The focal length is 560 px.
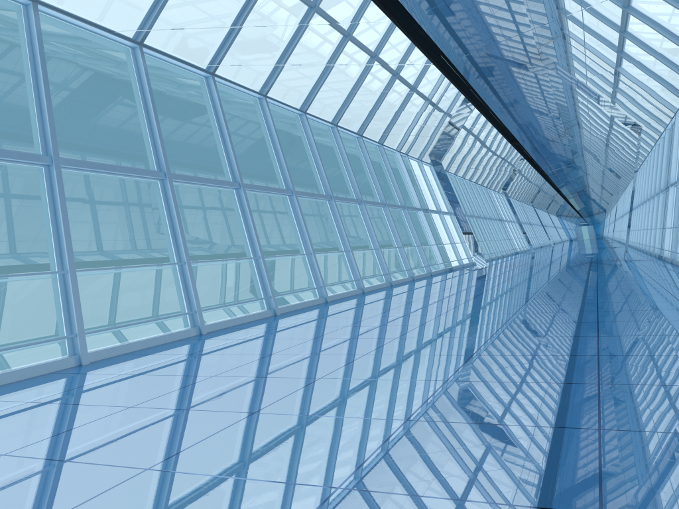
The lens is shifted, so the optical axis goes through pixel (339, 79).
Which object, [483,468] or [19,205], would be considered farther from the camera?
[19,205]

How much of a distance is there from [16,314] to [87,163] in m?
49.3

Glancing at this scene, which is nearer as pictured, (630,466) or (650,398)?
(630,466)

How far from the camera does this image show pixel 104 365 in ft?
18.7

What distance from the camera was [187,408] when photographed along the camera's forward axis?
3.78 meters

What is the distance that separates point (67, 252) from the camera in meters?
6.25

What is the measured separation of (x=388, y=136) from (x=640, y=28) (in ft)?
30.3

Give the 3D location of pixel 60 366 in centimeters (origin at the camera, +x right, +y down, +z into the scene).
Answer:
(-279, 287, 562)

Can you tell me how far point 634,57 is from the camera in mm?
10826

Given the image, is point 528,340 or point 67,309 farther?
point 67,309

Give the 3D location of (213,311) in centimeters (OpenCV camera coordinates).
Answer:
(-873, 1605, 3879)

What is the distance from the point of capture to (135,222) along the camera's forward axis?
45.0m

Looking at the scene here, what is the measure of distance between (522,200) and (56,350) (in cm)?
4178

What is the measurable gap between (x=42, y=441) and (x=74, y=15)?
6068 millimetres

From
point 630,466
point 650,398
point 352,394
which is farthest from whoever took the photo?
point 352,394

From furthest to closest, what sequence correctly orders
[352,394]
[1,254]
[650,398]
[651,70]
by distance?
[1,254], [651,70], [352,394], [650,398]

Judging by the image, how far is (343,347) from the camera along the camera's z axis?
5738 mm

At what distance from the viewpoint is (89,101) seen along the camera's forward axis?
50481 millimetres

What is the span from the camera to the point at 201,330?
24.8 ft

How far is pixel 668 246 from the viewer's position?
17.4m

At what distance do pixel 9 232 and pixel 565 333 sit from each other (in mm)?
54024

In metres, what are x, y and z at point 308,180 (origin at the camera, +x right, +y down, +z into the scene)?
(-2.01, 6.58, 36.55)

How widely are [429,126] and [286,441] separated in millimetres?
11937
